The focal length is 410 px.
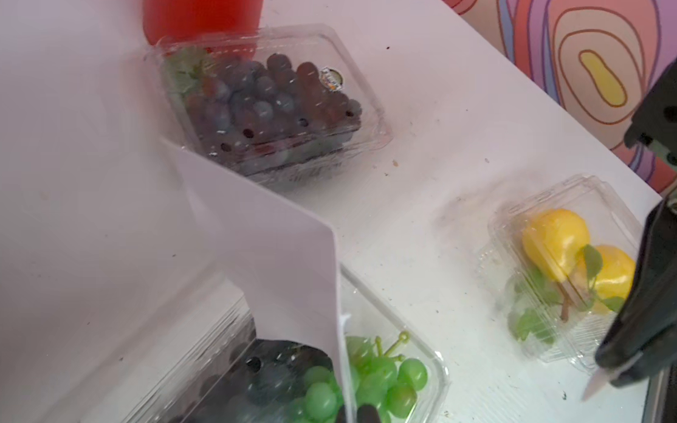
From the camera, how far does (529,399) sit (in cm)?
34.1

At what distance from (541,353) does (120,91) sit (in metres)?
0.42

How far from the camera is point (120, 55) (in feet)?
1.22

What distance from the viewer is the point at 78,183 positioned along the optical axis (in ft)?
1.00

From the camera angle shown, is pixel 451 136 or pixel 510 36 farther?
pixel 510 36

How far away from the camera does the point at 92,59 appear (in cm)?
36.0

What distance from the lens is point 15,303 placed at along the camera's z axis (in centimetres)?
25.9

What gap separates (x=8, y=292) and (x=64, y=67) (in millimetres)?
184

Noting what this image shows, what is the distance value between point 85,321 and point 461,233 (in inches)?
12.49

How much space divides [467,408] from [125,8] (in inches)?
18.09

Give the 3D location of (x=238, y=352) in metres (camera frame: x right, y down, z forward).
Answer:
(-0.061, 0.081, 0.259)

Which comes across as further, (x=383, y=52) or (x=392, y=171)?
(x=383, y=52)

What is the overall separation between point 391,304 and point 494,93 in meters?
0.34

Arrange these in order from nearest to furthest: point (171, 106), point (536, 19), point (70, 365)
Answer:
point (70, 365), point (171, 106), point (536, 19)

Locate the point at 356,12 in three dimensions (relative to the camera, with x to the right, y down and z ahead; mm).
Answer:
(24, -245, 528)

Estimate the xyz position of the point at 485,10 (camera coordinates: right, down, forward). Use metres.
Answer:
(0.239, -0.306, 0.642)

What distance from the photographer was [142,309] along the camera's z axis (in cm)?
28.0

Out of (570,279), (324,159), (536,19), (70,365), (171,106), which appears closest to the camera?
(70,365)

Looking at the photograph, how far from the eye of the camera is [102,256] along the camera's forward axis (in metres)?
0.29

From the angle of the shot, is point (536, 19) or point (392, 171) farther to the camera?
point (536, 19)

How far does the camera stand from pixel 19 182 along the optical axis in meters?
0.29

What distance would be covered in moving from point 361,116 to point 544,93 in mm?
383

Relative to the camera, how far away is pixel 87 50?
36.5 centimetres
